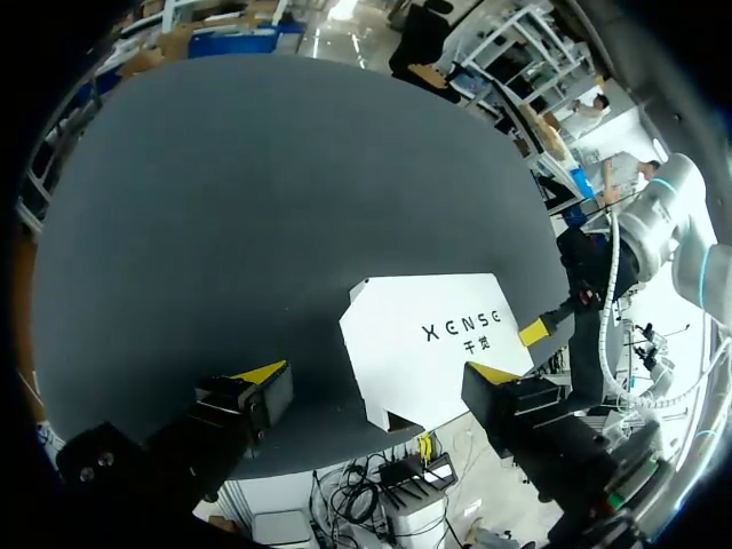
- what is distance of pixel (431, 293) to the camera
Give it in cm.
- Maybe 23.7 centimetres.
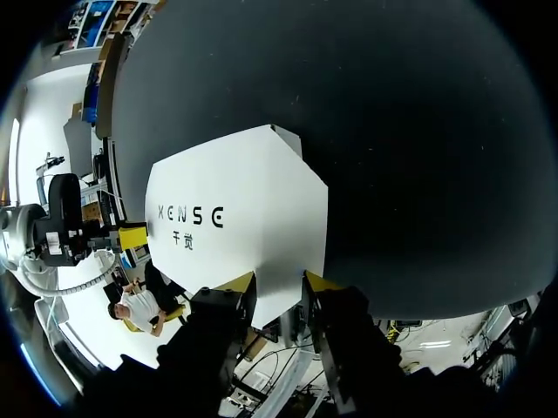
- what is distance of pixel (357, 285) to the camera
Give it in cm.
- Maybe 14.9 centimetres.
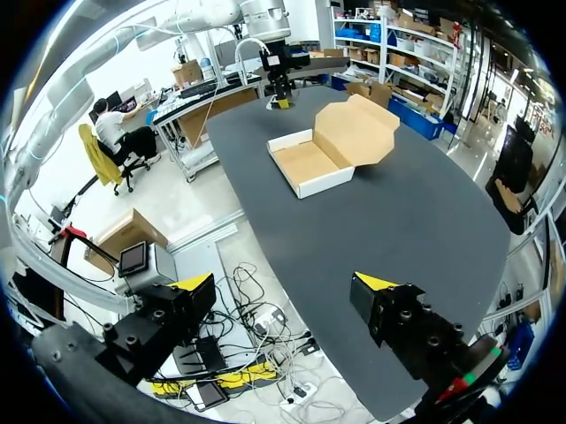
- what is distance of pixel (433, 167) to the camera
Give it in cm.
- Maybe 43.5 centimetres.
